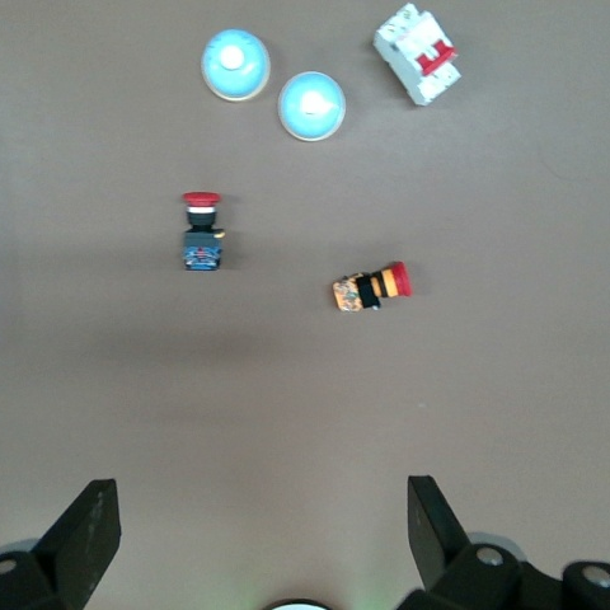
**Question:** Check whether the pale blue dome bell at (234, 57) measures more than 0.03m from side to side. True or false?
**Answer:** true

